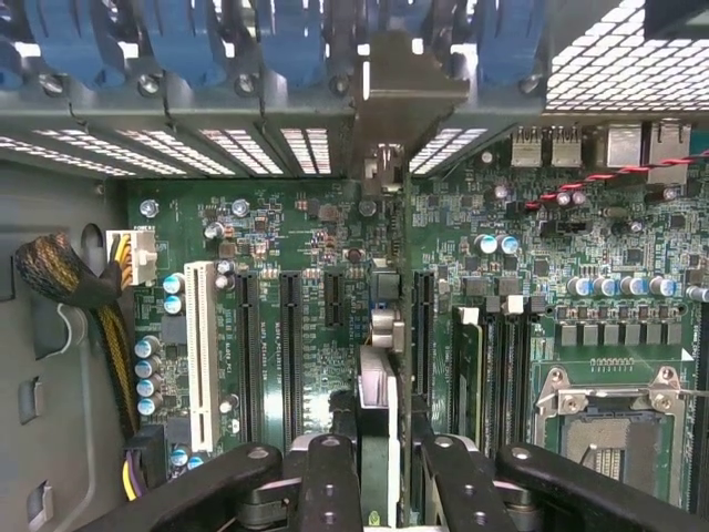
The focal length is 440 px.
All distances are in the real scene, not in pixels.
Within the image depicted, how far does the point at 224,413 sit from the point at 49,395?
7.4cm

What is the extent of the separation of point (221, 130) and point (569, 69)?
9.9 centimetres

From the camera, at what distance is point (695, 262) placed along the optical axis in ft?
0.688

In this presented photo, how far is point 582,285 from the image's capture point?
20.1 cm

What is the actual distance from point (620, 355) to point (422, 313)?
10.2cm

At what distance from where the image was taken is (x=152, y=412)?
0.202 meters

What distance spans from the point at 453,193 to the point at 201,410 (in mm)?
152

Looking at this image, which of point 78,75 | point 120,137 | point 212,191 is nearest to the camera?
point 78,75

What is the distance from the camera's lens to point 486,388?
8.27 inches

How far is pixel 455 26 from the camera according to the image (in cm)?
8.7

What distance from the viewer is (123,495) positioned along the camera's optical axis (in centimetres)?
20.4

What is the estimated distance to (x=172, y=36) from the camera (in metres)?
0.077

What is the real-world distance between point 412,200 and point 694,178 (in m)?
0.137

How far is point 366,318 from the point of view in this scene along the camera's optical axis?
20.7 centimetres

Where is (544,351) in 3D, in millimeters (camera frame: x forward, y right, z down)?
(211, 93, 39)

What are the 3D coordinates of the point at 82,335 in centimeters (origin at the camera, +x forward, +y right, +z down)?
(16.2, -10.1, 2.4)

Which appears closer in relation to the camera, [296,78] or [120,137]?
[296,78]

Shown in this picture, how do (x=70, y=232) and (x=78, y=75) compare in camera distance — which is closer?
(x=78, y=75)

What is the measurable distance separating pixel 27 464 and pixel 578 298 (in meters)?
0.234

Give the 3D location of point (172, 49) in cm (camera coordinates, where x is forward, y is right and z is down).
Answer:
(7.9, -3.3, -4.1)

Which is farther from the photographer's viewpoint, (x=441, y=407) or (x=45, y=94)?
(x=441, y=407)

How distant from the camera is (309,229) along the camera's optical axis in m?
0.203

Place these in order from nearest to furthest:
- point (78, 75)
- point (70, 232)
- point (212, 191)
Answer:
point (78, 75) < point (70, 232) < point (212, 191)
